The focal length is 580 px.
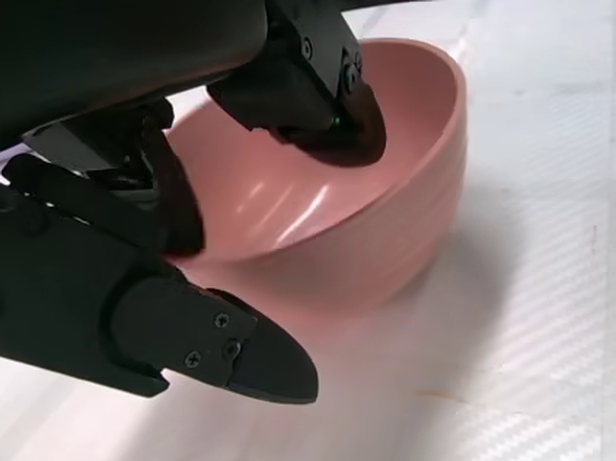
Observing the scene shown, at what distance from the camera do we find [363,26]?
1.498 feet

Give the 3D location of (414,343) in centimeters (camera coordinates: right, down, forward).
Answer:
(3.1, 3.4, 17.6)

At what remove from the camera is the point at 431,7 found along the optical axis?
0.453 meters

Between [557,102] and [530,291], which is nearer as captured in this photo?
[530,291]

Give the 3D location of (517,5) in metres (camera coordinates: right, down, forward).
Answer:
(0.148, -0.159, 0.406)

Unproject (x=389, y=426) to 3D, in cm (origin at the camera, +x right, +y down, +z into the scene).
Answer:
(2.1, 5.1, 15.4)

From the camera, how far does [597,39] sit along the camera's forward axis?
0.321 metres

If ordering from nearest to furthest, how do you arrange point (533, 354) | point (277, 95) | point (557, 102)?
1. point (277, 95)
2. point (533, 354)
3. point (557, 102)

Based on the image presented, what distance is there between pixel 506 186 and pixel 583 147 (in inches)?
1.55

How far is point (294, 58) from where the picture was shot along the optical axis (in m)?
0.117

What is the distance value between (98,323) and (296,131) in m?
0.065

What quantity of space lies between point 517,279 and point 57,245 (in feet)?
0.482

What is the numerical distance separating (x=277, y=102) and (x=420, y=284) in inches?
3.81

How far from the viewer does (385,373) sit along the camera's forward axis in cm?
16.9

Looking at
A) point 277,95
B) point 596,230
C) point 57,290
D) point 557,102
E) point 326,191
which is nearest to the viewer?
point 57,290

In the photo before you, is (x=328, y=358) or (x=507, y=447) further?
(x=328, y=358)

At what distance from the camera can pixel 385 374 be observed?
0.553ft

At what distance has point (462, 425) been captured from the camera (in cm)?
14.8

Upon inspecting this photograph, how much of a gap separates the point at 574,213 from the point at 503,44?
7.20 inches

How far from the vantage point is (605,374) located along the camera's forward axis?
15.1 centimetres

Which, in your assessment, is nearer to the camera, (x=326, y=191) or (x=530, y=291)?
(x=530, y=291)

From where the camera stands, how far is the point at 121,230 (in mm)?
100

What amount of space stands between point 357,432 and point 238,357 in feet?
0.197
